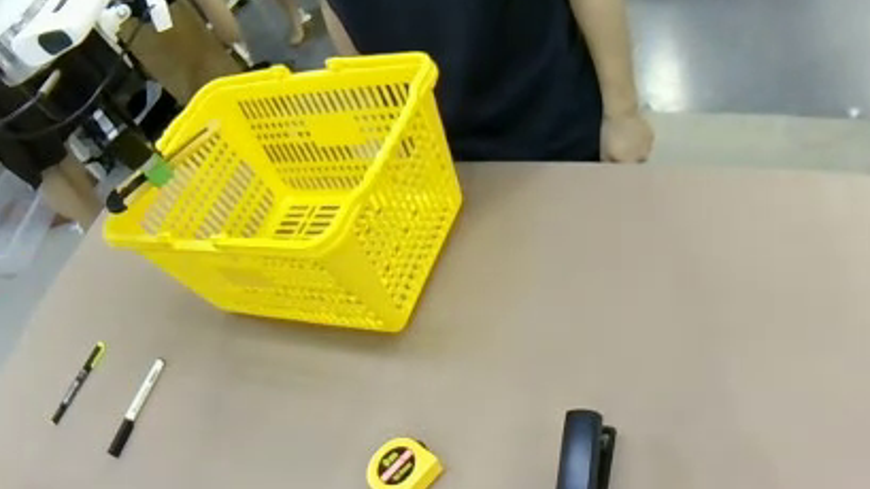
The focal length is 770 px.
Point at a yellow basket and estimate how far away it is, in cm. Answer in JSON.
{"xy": [309, 205], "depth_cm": 98.7}
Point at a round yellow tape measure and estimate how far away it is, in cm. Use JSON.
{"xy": [403, 468], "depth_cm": 67.8}
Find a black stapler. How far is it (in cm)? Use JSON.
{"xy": [588, 443], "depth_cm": 58.6}
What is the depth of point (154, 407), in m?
0.891
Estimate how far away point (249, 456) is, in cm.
78.6
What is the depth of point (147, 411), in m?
0.892
